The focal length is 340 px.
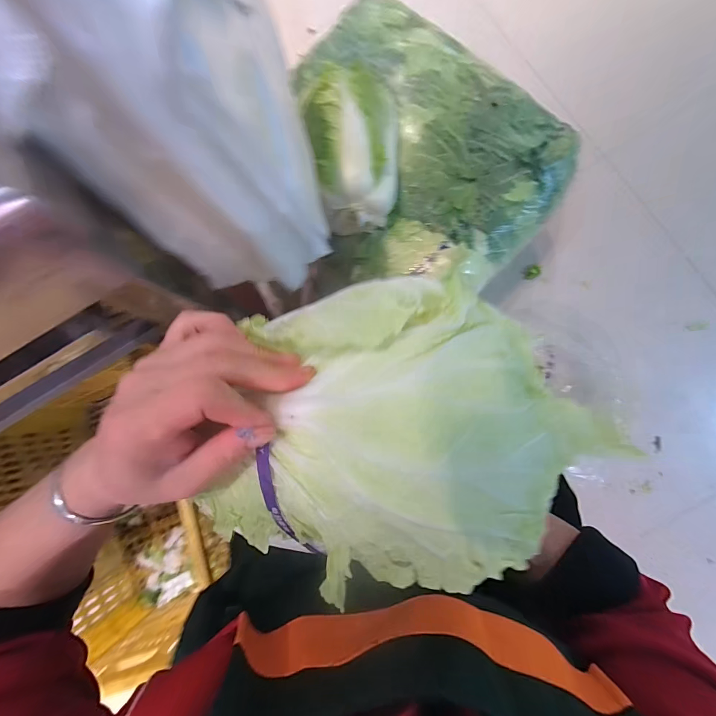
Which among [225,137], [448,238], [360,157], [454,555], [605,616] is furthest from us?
[448,238]

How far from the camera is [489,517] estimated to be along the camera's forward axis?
13.6 centimetres

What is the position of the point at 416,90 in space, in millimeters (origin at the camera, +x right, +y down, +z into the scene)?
(110, -506, 636)

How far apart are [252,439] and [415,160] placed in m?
0.627

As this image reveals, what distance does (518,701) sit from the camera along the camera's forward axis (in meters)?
0.180

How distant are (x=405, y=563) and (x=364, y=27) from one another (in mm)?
921

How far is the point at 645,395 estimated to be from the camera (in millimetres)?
737

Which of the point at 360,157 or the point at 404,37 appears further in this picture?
the point at 404,37

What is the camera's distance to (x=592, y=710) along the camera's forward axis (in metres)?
0.188

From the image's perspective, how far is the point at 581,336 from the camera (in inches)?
31.56

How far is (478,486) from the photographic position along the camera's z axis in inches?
5.38

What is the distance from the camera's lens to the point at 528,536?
0.140 meters

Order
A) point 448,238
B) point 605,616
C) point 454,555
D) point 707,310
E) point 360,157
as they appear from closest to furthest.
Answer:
point 454,555 → point 605,616 → point 360,157 → point 448,238 → point 707,310

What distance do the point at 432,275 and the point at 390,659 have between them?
0.529m

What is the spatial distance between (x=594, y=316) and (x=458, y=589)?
84.7 centimetres

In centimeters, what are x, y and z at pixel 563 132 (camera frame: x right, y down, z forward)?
(36.7, -40.2, 60.1)

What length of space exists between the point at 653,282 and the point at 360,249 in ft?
2.132

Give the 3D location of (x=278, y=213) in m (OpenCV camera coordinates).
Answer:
(-0.071, -0.130, 0.302)

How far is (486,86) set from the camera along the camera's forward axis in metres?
0.626

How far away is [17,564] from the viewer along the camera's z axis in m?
0.208

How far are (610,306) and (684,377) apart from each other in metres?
0.223

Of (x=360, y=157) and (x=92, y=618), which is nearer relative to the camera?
(x=360, y=157)
